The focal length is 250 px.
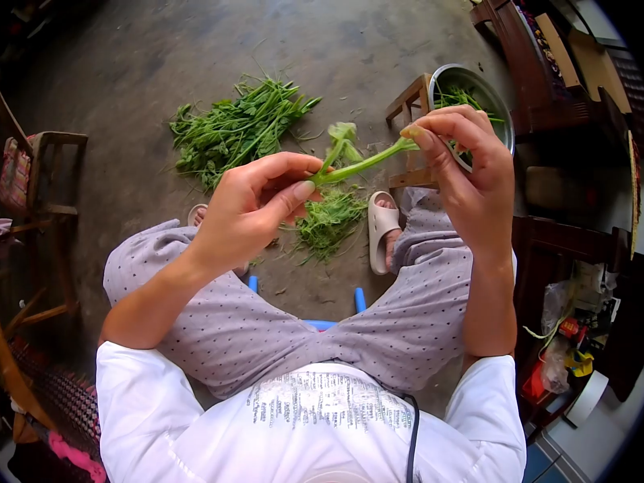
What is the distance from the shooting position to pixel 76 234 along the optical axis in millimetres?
615

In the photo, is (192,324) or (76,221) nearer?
(192,324)

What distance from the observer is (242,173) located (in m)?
0.17

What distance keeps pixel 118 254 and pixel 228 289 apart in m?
0.20

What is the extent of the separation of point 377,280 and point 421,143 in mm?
718

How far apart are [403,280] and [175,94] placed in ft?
2.77

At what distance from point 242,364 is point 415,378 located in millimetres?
302

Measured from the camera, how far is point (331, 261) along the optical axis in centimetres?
78.7

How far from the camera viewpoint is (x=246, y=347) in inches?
14.98

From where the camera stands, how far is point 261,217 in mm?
179

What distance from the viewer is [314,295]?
78.8cm

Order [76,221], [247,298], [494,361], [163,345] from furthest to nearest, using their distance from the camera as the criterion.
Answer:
1. [76,221]
2. [247,298]
3. [163,345]
4. [494,361]

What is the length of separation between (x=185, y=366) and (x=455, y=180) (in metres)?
0.43

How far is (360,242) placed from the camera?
0.79m

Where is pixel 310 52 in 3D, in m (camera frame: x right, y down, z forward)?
(-0.022, -0.638, 0.657)

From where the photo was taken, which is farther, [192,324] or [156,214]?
[156,214]

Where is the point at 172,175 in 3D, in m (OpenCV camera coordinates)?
(-0.463, -0.209, 0.655)

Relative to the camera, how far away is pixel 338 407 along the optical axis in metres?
0.25

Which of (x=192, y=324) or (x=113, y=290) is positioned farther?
(x=192, y=324)

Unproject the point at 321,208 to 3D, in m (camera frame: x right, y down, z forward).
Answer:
(-0.002, -0.096, 0.717)

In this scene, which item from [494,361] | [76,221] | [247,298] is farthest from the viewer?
[76,221]

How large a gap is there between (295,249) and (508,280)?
0.64 metres

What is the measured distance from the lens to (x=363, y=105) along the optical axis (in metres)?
0.71
